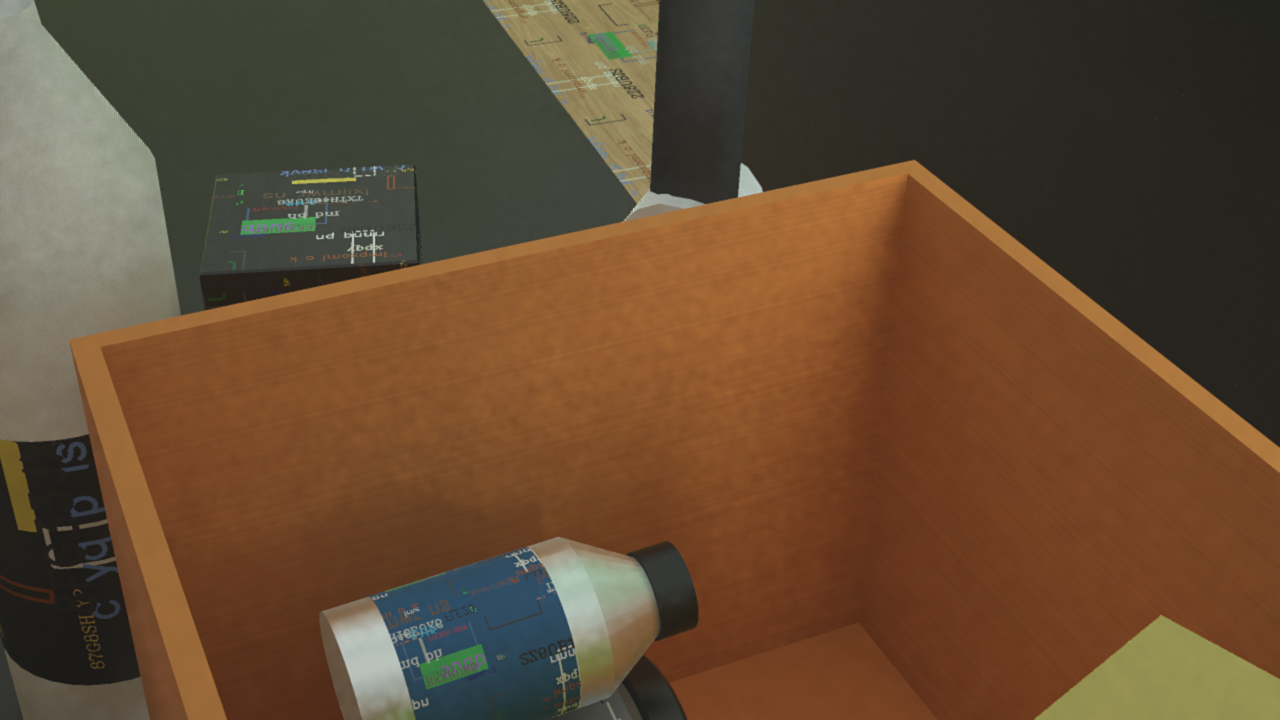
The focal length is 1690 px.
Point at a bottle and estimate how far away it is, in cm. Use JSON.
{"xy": [507, 634], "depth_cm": 50.9}
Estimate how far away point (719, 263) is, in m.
0.593
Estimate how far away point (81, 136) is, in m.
0.546
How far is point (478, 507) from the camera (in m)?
0.605
